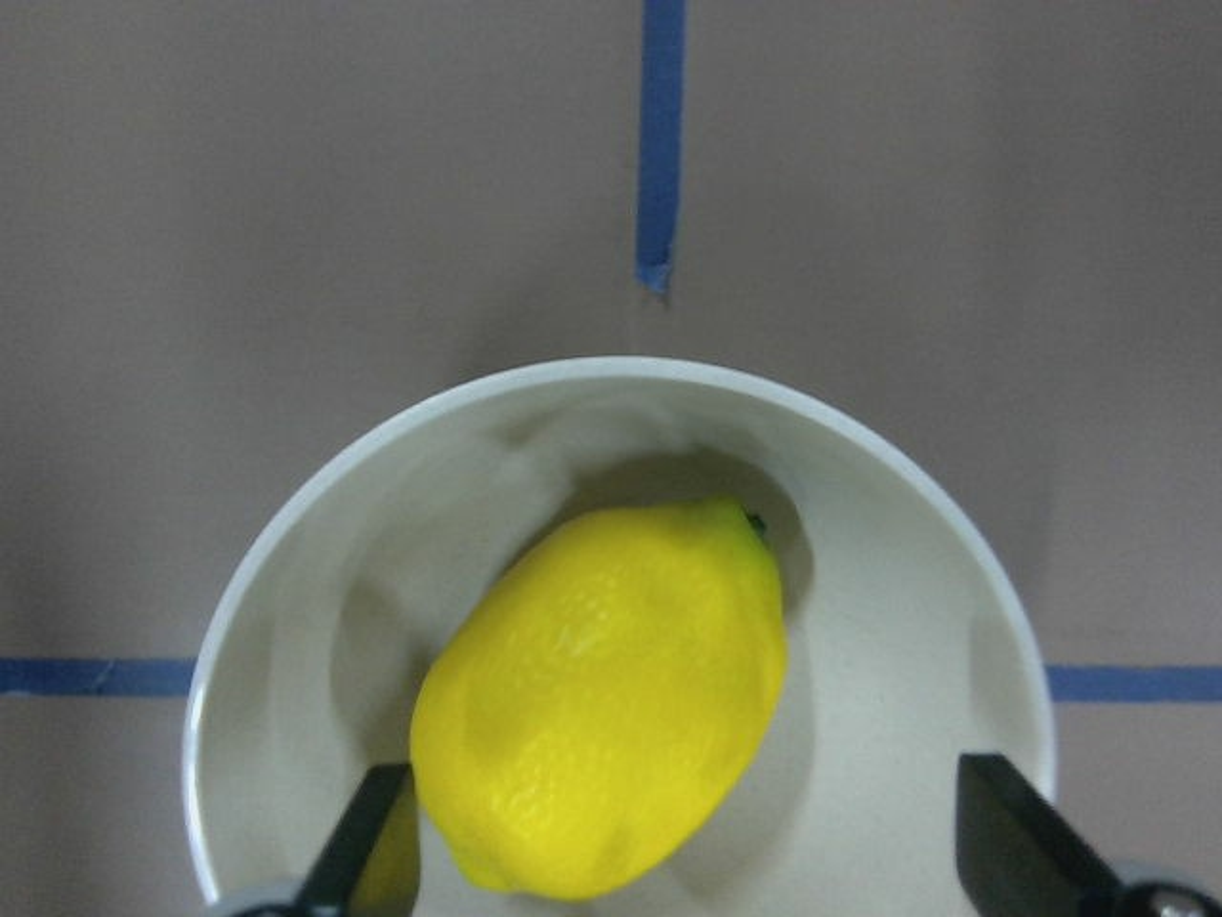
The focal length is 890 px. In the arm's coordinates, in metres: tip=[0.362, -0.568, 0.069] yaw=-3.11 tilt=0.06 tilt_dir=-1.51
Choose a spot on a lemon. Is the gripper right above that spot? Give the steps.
Lemon: pixel (596, 705)
Spot straight below the gripper: (680, 778)
Offset right in the image ≈ -0.015 m
Offset up in the image ≈ 0.013 m
Image right, in the arm's axes = (cos(yaw), sin(yaw)) = (cos(-3.11), sin(-3.11)) = (-1.000, -0.032)
Image up, in the arm's axes = (-sin(yaw), cos(yaw)) = (0.032, -1.000)
Move = offset right * image right + offset up * image up = -0.015 * (-1.000, -0.032) + 0.013 * (0.032, -1.000) = (0.015, -0.013) m
Goal = tip + move = (0.362, -0.568) + (0.015, -0.013) = (0.377, -0.581) m
Length of the move = sqrt(0.015^2 + (-0.013)^2) = 0.01985 m
Lined up (within 0.02 m)? 0.01985 < 0.02, so yes
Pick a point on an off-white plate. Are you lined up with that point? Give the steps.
Off-white plate: pixel (913, 660)
Spot straight below the gripper: (680, 778)
Offset right in the image ≈ 0.050 m
Offset up in the image ≈ 0.012 m
Image right, in the arm's axes = (cos(yaw), sin(yaw)) = (cos(-3.11), sin(-3.11)) = (-1.000, -0.032)
Image up, in the arm's axes = (-sin(yaw), cos(yaw)) = (0.032, -1.000)
Move = offset right * image right + offset up * image up = 0.050 * (-1.000, -0.032) + 0.012 * (0.032, -1.000) = (-0.050, -0.014) m
Goal = tip + move = (0.362, -0.568) + (-0.050, -0.014) = (0.312, -0.582) m
Length of the move = sqrt((-0.050)^2 + (-0.014)^2) = 0.052 m
Lined up (within 0.02 m)? 0.052 >= 0.02, so no
